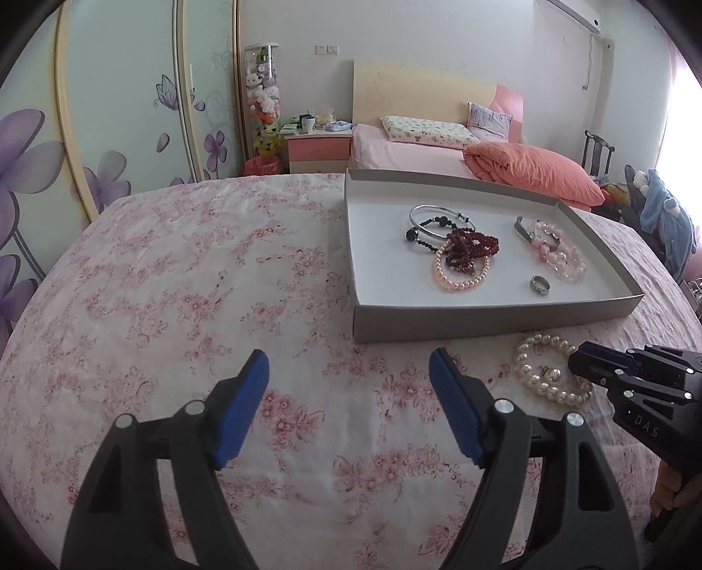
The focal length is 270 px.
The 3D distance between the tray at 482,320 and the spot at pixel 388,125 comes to 181.3 centimeters.
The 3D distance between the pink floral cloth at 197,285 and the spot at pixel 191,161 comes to 139.7 centimeters.
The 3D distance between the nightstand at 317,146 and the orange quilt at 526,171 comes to 133.4 centimeters.
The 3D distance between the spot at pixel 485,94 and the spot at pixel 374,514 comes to 249.0 centimeters.
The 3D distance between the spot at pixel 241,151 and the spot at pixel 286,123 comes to 42.7 centimeters.
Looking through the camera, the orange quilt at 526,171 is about 91.4 centimeters away.
